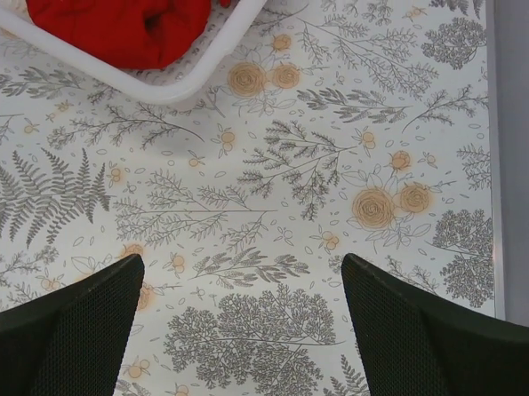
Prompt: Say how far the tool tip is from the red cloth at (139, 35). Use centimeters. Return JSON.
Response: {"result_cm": 27.0}

